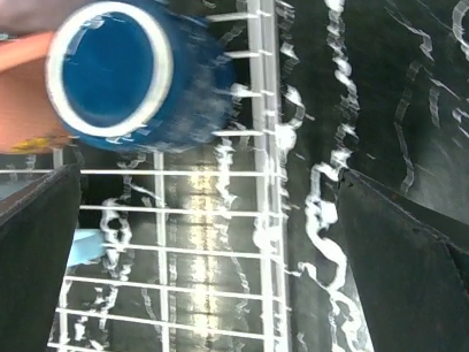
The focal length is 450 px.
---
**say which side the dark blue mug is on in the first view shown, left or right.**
left

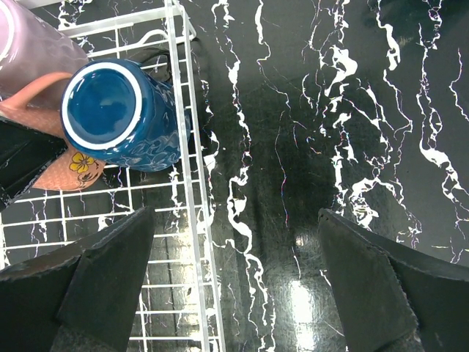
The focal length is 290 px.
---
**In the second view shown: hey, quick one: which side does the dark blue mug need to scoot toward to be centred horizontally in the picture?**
right

